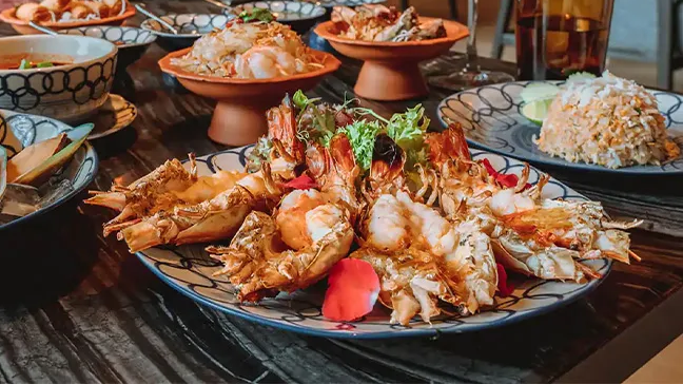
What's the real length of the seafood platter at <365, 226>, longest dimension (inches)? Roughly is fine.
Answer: roughly 13 inches
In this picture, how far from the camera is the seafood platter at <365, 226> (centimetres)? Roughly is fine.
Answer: roughly 81 centimetres
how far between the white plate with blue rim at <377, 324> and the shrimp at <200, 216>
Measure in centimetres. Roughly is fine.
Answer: roughly 13 centimetres
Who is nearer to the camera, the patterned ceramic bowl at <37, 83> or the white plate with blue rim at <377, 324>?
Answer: the white plate with blue rim
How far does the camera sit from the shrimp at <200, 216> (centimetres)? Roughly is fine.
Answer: roughly 81 centimetres
